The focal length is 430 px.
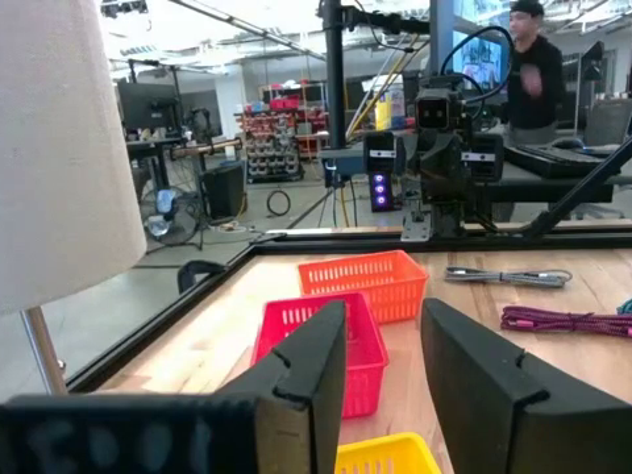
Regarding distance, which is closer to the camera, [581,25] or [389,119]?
[389,119]

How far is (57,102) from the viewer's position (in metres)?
0.23

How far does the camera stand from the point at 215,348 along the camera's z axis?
421mm

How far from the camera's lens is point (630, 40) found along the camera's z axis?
2.76m

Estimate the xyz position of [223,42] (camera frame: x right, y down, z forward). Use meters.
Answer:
(-0.813, -1.715, 3.823)

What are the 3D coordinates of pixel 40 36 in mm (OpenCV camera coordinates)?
(-134, -98, 216)

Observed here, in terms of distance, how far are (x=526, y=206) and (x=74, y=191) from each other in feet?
2.20

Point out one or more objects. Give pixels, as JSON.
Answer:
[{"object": "person", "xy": [532, 73]}]

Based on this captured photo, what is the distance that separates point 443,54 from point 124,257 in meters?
0.51

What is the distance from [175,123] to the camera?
3.61 m

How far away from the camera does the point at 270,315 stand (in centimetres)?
40.7

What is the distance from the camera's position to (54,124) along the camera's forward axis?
226 mm

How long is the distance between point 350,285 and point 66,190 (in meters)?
0.34

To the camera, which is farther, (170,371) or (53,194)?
(170,371)

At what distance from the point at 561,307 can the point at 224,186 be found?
10.877ft

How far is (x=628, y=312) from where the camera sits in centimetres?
36.5

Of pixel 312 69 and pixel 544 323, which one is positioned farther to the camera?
pixel 312 69

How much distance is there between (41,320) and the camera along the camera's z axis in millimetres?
302
